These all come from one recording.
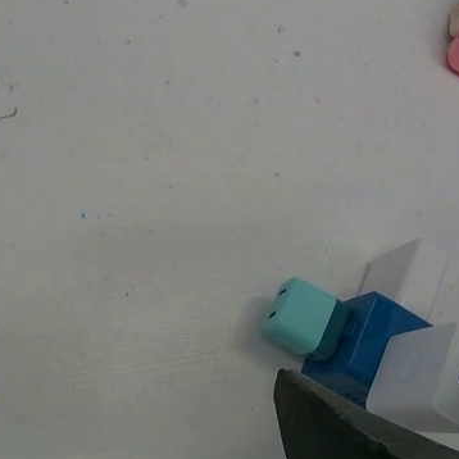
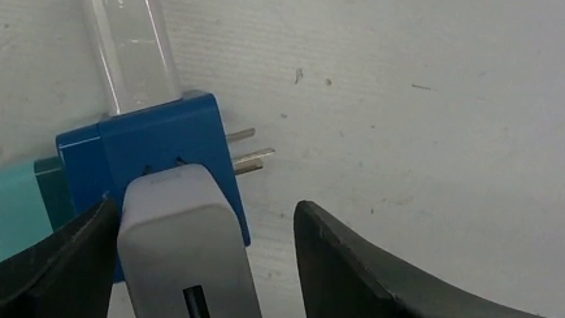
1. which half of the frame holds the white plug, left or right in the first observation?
right
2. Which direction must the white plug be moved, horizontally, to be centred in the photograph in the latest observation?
right
